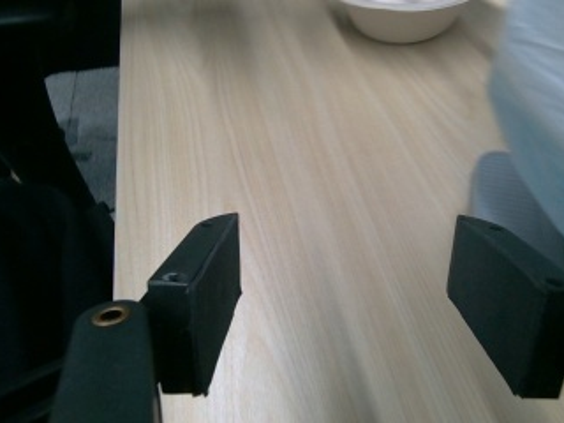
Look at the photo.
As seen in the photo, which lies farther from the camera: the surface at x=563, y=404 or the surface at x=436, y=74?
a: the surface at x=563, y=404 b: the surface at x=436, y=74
b
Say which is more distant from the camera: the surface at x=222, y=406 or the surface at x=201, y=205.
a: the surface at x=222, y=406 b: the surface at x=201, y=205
b
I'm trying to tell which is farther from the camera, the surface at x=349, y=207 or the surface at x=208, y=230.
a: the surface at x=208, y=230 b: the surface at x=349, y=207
b
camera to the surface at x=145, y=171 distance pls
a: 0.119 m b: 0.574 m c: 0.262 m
c
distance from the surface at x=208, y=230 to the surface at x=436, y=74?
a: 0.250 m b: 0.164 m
a
